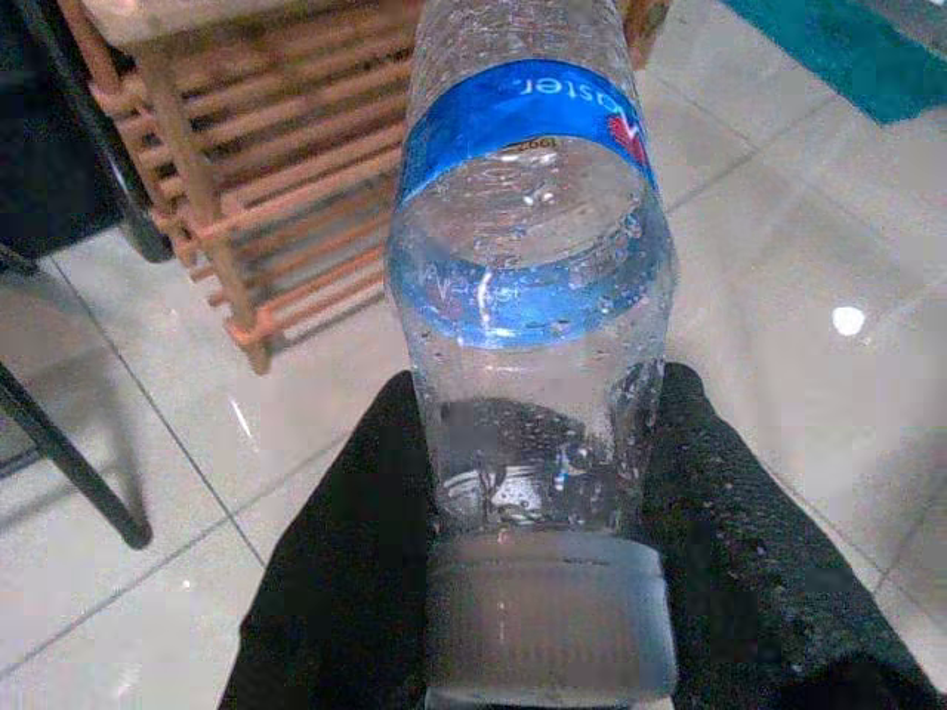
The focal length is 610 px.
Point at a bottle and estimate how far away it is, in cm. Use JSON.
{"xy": [531, 280], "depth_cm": 7.2}
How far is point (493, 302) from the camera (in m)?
0.072
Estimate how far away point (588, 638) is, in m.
0.061
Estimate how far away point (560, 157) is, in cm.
7.5
